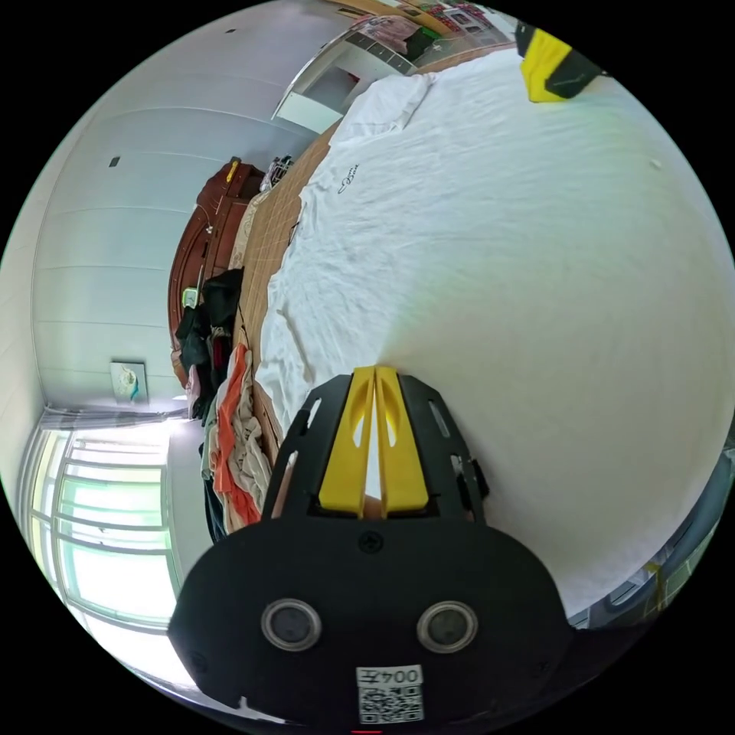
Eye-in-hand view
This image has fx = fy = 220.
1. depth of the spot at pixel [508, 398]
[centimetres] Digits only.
8.8
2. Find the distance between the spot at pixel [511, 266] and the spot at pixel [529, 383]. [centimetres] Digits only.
5.8
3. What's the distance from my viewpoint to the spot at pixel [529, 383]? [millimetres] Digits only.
81
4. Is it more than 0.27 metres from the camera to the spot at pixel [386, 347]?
Nope.
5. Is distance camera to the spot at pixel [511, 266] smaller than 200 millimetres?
Yep.
